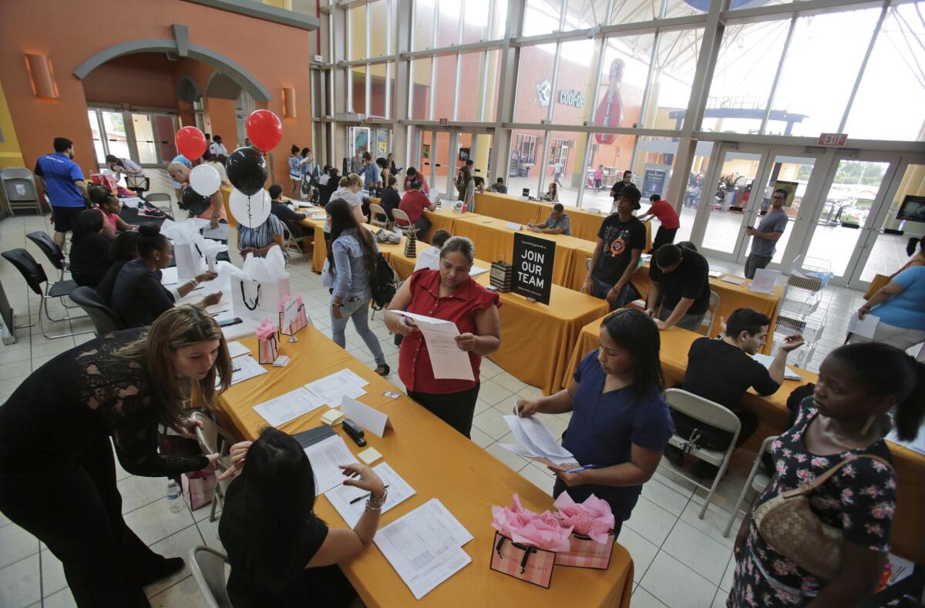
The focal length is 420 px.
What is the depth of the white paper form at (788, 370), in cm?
291.8
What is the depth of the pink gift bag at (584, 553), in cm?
137.4
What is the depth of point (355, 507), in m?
1.602
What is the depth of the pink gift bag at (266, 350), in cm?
243.6
